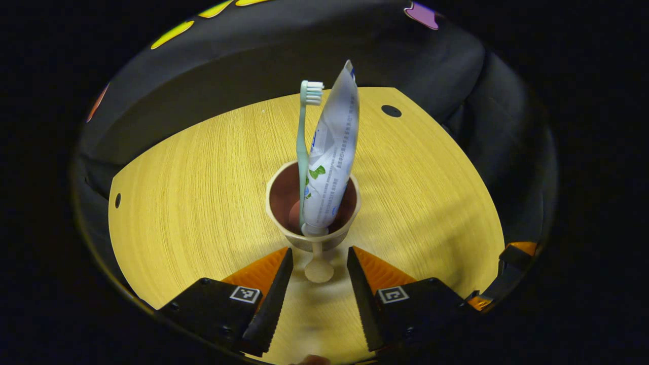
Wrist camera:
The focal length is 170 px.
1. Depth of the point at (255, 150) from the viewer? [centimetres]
25.7 cm
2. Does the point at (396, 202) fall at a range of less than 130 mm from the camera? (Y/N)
N
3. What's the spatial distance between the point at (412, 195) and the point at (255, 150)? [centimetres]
28.0 cm
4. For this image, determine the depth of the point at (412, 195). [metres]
0.238 m
